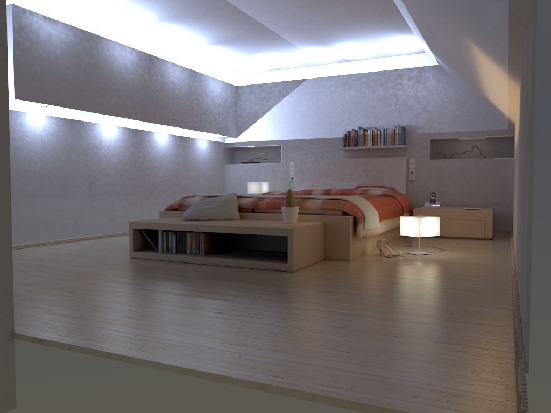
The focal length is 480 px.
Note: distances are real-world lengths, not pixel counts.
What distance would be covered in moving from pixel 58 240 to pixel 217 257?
2196mm

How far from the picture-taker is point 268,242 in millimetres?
4023

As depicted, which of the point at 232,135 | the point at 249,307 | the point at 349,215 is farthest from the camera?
the point at 232,135

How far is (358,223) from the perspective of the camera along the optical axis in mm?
3860

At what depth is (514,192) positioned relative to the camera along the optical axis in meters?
4.94

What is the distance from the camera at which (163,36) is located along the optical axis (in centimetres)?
570

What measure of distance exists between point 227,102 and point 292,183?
162cm

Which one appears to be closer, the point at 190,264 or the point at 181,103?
the point at 190,264

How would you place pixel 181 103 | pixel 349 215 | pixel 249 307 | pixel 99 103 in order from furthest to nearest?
pixel 181 103 → pixel 99 103 → pixel 349 215 → pixel 249 307

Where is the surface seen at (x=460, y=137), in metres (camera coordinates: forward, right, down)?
(6.24, 2.42, -0.90)

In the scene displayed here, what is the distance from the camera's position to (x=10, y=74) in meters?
4.25

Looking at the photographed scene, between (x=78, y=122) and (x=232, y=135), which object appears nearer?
(x=78, y=122)

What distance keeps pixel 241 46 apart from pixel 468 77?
2801 millimetres

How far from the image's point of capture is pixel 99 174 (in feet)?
17.8

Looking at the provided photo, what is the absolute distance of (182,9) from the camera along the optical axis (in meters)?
4.81

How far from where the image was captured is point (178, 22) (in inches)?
205

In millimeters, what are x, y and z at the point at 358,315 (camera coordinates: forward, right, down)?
(2217, 386, 509)

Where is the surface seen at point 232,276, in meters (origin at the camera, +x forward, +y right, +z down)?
(3.17, -0.29, 0.47)

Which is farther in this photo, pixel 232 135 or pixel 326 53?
pixel 232 135

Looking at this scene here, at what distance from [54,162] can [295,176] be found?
3.44 meters

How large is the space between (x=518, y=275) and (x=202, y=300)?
167cm

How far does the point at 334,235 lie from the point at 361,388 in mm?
2472

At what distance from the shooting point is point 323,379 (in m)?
1.49
